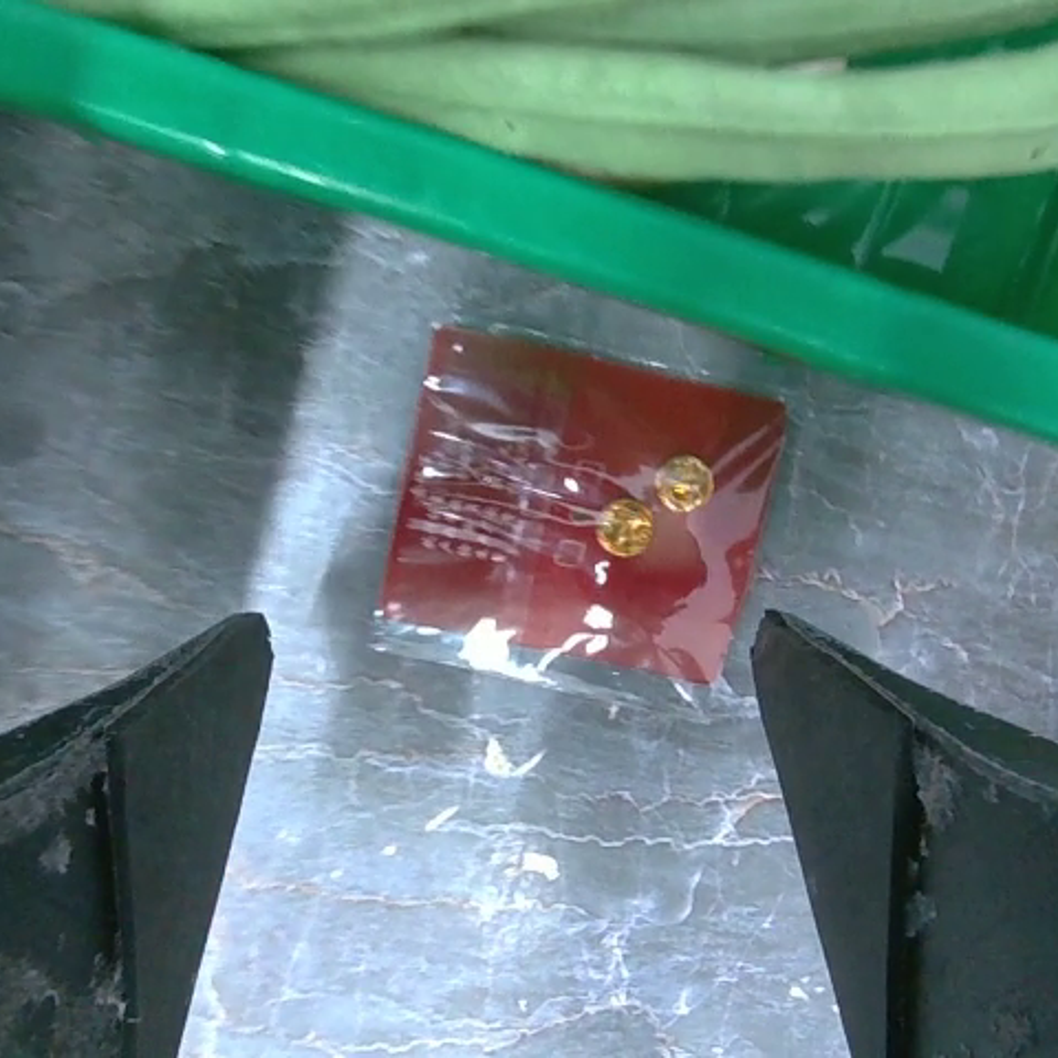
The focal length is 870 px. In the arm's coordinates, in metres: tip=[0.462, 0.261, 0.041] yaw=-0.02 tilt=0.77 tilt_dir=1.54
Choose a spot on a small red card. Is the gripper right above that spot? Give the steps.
Small red card: at (536, 435)
Spot straight below the gripper: (507, 608)
Offset right in the picture ≈ 0.006 m
Offset up in the picture ≈ 0.034 m
Picture right, in the arm's axes = (cos(yaw), sin(yaw)) = (cos(-0.02), sin(-0.02)) = (1.000, -0.020)
Picture up, in the arm's axes = (-sin(yaw), cos(yaw)) = (0.020, 1.000)
Move = offset right × picture right + offset up × picture up = 0.006 × (1.000, -0.020) + 0.034 × (0.020, 1.000) = (0.007, 0.034) m
Goal = tip + move = (0.462, 0.261) + (0.007, 0.034) = (0.469, 0.295) m
Distance to move = √(0.007² + 0.034²) = 0.035 m
Lined up (within 0.02 m)? 0.035 ≥ 0.02, so no
